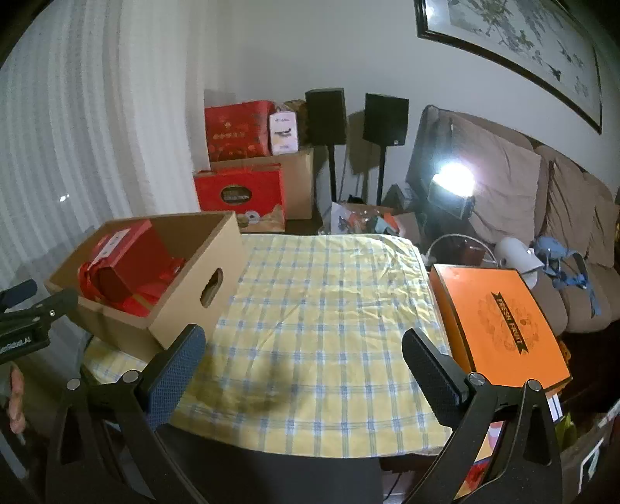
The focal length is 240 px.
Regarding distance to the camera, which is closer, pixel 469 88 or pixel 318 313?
pixel 318 313

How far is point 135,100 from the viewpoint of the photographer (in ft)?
1.148

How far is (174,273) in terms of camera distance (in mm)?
381

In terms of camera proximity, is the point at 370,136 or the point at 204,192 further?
the point at 370,136

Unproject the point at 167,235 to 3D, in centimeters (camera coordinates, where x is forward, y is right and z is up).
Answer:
(41.7, -26.9, 4.2)

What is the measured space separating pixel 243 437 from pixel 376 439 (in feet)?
0.471

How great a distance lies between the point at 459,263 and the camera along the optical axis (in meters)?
0.513

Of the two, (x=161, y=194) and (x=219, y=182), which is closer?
(x=161, y=194)

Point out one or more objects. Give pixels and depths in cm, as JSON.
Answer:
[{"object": "orange flat box", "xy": [500, 322], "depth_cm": 27.7}, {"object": "table stand red gift boxes", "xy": [240, 194], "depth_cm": 78.4}, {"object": "bright lamp", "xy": [453, 182], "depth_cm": 58.8}]

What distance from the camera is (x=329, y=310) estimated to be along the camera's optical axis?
0.350m

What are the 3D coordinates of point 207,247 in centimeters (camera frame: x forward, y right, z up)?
(29.6, -12.6, 1.2)

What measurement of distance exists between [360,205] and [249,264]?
595mm

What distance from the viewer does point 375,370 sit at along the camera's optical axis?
0.264 meters

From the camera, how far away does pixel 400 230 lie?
32.75 inches

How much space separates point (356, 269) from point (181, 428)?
372mm

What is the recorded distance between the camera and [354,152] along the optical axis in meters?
1.104

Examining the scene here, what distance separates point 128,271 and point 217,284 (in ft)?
0.477

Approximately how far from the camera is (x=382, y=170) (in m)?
1.018
